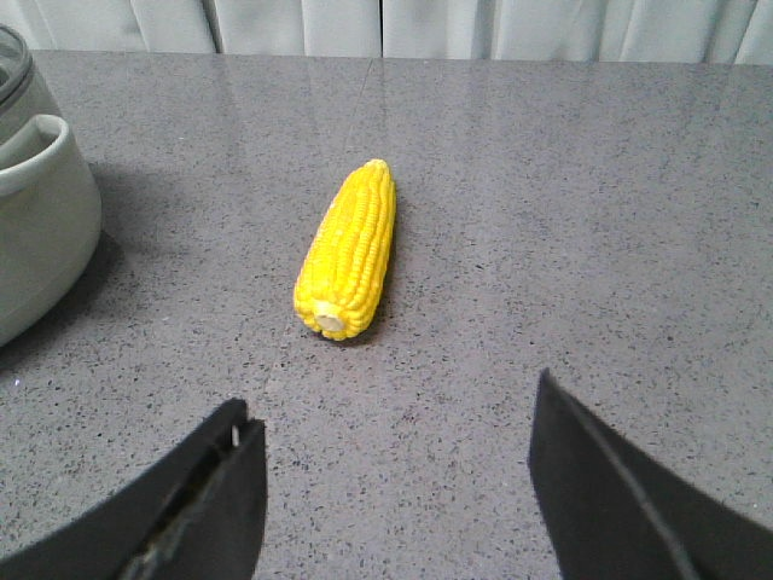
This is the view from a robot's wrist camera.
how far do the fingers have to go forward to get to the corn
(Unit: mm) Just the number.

224

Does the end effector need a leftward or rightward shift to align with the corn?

left

